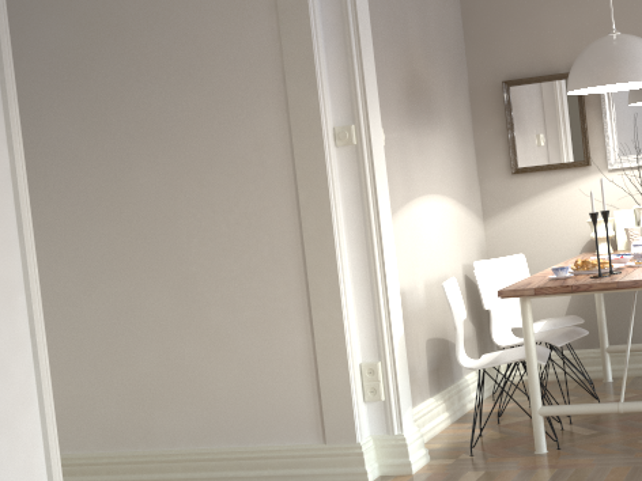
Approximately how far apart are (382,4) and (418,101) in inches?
23.7

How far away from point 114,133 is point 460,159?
2188 millimetres

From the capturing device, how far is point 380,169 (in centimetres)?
527

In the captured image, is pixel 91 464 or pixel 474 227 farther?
pixel 474 227

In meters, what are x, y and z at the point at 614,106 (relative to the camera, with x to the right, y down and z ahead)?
(1.69, -0.78, 6.85)

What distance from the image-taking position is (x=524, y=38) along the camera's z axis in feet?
23.1

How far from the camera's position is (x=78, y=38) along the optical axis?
5.59 m

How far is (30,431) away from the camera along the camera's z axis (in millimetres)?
3237

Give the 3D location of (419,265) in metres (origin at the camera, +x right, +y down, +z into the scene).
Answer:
(0.50, 0.13, 6.10)

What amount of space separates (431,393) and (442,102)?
166 cm

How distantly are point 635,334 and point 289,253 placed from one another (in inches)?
103

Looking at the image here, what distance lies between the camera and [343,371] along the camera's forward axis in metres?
5.18

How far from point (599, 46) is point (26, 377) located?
3527mm

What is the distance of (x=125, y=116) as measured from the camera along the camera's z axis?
18.1 feet

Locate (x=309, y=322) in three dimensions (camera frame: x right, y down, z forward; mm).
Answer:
(-47, 354, 5238)

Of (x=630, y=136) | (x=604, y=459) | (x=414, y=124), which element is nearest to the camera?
(x=604, y=459)

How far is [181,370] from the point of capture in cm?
551

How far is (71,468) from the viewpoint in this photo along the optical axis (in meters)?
5.75

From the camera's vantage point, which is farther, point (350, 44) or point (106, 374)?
point (106, 374)

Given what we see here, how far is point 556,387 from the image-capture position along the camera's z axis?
6.84m

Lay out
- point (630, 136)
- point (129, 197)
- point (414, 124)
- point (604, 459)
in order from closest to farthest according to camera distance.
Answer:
point (604, 459) → point (129, 197) → point (414, 124) → point (630, 136)

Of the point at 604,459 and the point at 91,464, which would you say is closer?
the point at 604,459

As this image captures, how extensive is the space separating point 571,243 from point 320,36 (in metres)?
2.54
